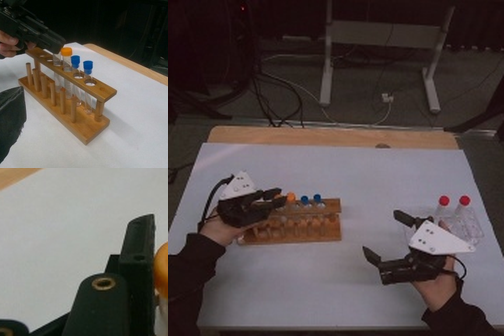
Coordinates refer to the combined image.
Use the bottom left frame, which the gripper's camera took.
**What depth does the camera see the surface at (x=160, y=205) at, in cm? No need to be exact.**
30 centimetres

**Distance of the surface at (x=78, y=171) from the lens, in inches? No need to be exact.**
14 inches

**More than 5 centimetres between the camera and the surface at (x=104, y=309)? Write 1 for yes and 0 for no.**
1

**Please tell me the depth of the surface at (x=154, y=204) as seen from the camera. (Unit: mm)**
302 millimetres

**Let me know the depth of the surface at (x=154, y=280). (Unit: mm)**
88 millimetres

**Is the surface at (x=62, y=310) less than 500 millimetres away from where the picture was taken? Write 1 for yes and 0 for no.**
1

